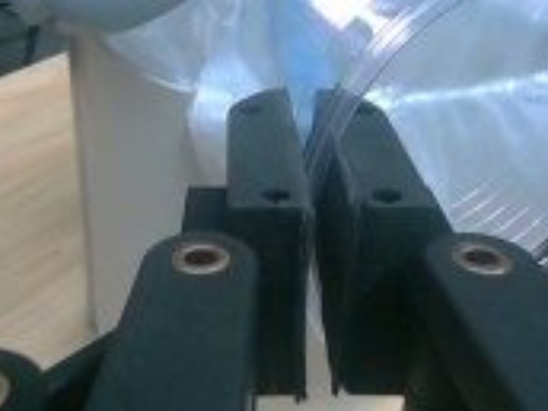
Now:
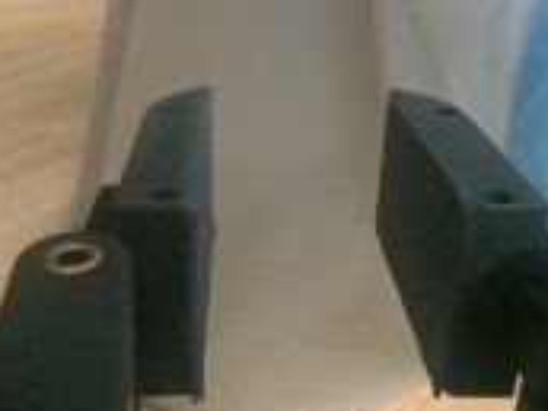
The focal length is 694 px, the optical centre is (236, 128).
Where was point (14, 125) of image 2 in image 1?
[33, 247]
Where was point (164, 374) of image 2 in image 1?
on the gripper
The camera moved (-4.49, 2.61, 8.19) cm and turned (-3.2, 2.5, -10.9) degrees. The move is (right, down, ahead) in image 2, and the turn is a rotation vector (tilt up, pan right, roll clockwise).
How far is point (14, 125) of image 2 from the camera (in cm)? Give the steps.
In image 1: (33, 247)
Lens distortion: small
Corrected for the turn = (33, 247) rotated by (3.2, -2.5, 10.9) degrees = (-14, 165)
Disparity in y = 165 - 125 = 40 px
Pixels from centre = 165 - 128 = 37 px
Depth = (focal length × move down - pixels from centre × move ahead) / disparity = (694 × 2.61 - 37 × 8.19) / 40 = (1811.34 - 303.03) / 40 = 1508.31 / 40 = 37.7 cm
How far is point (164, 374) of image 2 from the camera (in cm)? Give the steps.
In image 1: it moves with the camera, so can't triangulate
Depth by eye ≈ 8.1 cm
